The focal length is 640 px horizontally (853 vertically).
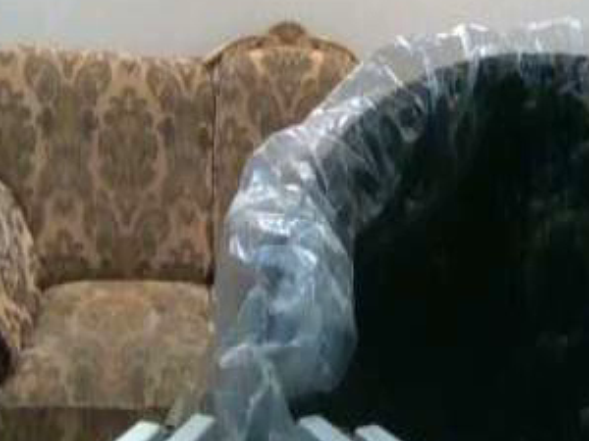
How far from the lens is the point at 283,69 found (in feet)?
6.65

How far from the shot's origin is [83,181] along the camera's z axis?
1.85 metres

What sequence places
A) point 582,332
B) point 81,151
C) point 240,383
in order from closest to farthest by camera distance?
1. point 240,383
2. point 582,332
3. point 81,151

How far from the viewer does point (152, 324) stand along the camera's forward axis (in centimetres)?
158.7

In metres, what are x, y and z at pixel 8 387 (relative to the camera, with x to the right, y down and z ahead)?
(-0.620, 0.271, 1.314)

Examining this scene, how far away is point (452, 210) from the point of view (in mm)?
263

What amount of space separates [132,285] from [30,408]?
0.56 meters

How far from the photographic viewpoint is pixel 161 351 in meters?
1.46

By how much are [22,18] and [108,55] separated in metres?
0.41

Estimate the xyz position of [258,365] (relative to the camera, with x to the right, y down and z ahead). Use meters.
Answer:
(-0.010, 0.029, 0.169)

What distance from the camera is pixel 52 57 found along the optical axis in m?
1.84

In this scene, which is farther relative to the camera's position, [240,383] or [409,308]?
[409,308]

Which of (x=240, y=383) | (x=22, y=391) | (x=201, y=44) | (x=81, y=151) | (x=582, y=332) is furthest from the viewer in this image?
(x=201, y=44)

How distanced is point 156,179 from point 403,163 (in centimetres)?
173.3

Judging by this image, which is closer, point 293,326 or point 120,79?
point 293,326

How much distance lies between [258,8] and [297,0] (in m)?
0.14

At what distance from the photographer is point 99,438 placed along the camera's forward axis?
132.0 cm

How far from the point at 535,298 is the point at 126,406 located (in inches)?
47.02

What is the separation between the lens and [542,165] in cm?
26.4

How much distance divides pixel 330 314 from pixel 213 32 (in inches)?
83.61

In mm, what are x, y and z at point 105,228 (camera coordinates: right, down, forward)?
(-575, 16, 1860)

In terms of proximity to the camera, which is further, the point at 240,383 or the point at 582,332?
the point at 582,332

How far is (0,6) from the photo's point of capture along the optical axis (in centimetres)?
202.6
